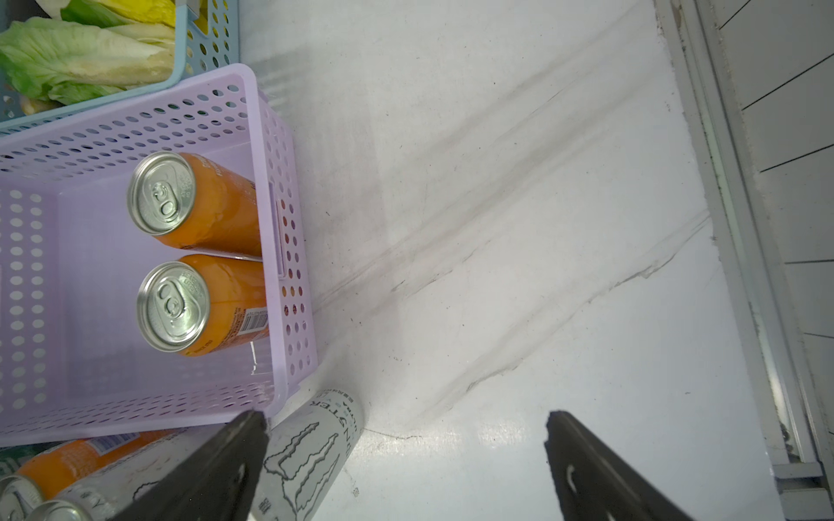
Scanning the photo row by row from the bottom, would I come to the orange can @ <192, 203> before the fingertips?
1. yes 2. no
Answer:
2
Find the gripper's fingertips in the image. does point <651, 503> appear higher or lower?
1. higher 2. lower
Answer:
2
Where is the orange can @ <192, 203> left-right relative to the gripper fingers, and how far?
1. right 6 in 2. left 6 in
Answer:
2
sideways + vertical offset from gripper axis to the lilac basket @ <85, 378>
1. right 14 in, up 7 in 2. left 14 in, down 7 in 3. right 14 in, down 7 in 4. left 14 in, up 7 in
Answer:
2
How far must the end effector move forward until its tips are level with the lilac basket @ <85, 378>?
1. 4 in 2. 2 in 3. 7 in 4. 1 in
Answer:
3
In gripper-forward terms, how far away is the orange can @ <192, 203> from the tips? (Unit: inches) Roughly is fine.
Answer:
5 in.
